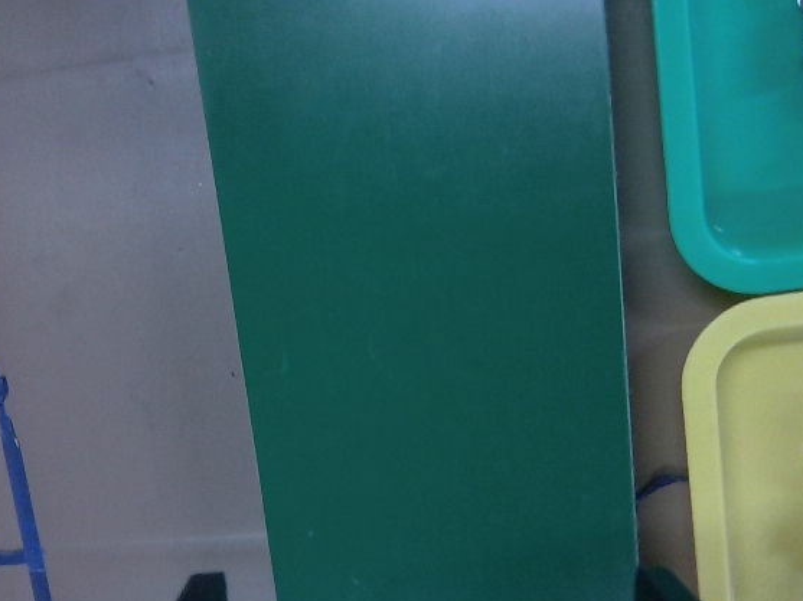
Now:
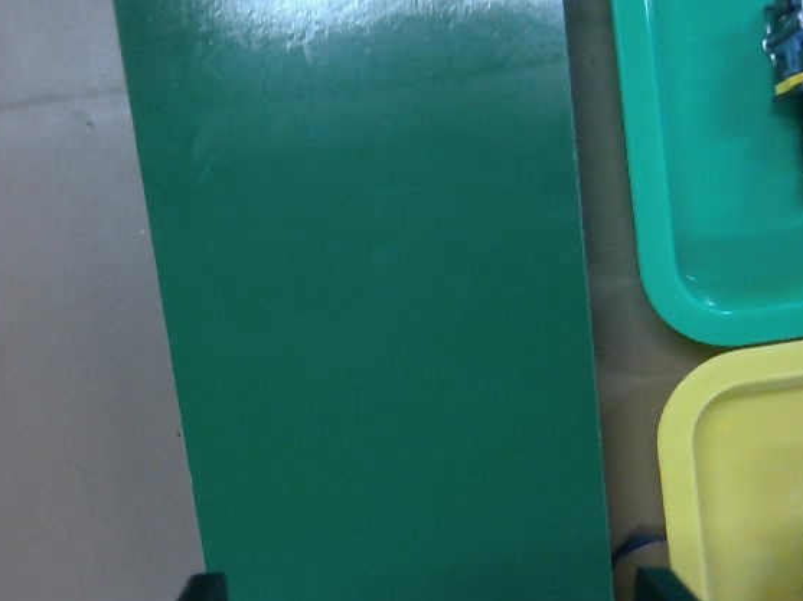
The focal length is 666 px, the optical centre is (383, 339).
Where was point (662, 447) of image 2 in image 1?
[685, 389]
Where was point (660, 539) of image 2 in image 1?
[683, 479]
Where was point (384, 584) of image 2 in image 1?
[422, 505]
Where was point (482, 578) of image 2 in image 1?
[512, 502]
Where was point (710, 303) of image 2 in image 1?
[735, 252]
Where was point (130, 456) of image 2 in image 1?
[188, 393]
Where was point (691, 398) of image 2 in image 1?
[715, 343]
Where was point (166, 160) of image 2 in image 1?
[228, 113]
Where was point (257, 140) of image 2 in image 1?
[311, 94]
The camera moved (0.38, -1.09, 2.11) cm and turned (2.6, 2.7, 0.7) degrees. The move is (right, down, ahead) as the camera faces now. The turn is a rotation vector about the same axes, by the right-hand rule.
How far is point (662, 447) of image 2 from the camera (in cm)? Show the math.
Match in image 1: (685, 389)
Lens distortion: small
Corrected for the turn = (685, 389) rotated by (-2.6, -2.7, -0.7) degrees = (650, 415)
Parallax in y = 415 - 447 = -32 px
Pixels from centre = 415 - 339 = 76 px
Depth = (focal length * move down - pixels from centre * move ahead) / parallax = (666 * (-1.09) - 76 * 2.11) / (-32) = (-725.94 - 160.36) / (-32) = -886.3 / (-32) = 27.7 cm
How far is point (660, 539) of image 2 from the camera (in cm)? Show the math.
Match in image 1: (683, 479)
Lens distortion: small
Corrected for the turn = (683, 479) rotated by (-2.6, -2.7, -0.7) degrees = (651, 504)
Parallax in y = 504 - 539 = -35 px
Pixels from centre = 504 - 339 = 165 px
Depth = (focal length * move down - pixels from centre * move ahead) / parallax = (666 * (-1.09) - 165 * 2.11) / (-35) = (-725.94 - 348.15) / (-35) = -1074.09 / (-35) = 30.7 cm
